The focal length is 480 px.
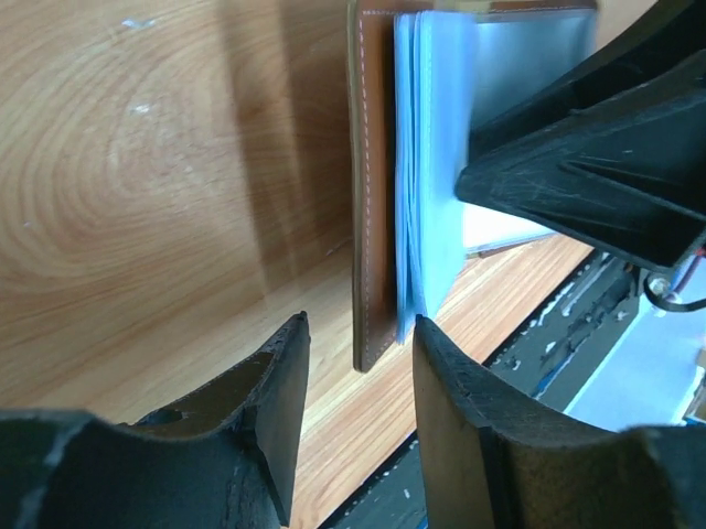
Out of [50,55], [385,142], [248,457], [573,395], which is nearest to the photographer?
[248,457]

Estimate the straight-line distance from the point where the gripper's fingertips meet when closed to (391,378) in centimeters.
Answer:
7.1

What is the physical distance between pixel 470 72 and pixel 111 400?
15.3 centimetres

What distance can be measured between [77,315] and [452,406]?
0.093m

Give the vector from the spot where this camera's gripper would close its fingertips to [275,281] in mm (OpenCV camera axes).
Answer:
(-28, -13, 5)

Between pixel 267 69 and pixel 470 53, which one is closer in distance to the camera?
pixel 267 69

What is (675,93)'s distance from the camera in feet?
0.427

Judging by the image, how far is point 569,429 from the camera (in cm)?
6.8

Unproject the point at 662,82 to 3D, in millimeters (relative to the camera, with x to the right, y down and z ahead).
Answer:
(90, -53, 136)

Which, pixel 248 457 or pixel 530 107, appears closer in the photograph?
pixel 248 457

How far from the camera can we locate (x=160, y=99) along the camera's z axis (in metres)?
0.116

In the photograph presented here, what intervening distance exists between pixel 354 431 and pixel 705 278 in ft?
1.744

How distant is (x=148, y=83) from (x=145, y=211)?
0.031 meters

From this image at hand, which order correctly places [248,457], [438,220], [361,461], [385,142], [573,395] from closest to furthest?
[248,457], [385,142], [438,220], [361,461], [573,395]

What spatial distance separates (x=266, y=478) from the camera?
7.8 centimetres

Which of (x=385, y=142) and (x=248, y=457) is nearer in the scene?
(x=248, y=457)

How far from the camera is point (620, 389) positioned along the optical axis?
47.1cm

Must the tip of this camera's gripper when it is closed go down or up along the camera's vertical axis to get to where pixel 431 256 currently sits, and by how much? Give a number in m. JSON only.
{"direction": "up", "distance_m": 0.022}

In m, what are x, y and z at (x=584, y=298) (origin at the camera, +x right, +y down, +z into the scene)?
(0.168, 0.024, 0.340)

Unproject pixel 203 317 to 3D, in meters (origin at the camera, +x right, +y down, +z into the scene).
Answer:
(-0.044, 0.016, 0.141)

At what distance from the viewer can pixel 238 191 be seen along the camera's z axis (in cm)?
13.7

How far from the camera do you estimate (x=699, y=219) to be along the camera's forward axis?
148 millimetres

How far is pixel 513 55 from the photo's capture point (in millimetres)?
185

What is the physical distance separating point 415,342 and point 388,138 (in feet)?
0.187

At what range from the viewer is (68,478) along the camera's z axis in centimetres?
3.2

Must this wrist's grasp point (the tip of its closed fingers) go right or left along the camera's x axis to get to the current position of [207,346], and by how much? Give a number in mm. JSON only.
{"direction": "left", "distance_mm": 46}

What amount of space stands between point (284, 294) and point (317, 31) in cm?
8.1
